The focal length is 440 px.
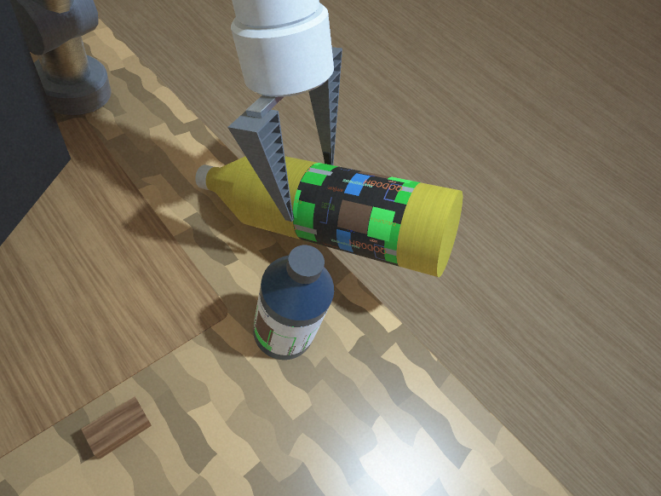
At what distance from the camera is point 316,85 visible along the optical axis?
14.43 inches

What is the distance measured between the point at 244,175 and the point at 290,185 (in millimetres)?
58

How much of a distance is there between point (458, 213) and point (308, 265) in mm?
183

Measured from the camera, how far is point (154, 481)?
0.384m

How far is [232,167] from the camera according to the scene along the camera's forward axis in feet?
1.645

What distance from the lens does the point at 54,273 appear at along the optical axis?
1.516ft

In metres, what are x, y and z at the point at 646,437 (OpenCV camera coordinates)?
(0.850, 0.509, 1.184)

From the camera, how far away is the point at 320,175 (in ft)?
1.492

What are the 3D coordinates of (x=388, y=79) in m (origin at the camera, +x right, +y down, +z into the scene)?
(0.240, -0.688, 1.810)

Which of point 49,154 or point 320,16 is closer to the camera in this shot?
point 320,16

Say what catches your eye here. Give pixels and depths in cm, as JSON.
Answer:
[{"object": "bottle", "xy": [292, 302], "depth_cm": 37.4}, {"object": "block", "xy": [116, 428], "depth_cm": 37.9}]

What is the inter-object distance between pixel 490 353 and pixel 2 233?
113.6 cm

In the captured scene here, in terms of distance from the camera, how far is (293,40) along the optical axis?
0.334 m

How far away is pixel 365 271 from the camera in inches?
50.39

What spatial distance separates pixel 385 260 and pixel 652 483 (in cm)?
117.5

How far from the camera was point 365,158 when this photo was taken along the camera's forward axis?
1534 mm

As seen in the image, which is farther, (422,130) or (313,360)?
(422,130)

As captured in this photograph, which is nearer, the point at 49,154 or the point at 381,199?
the point at 381,199
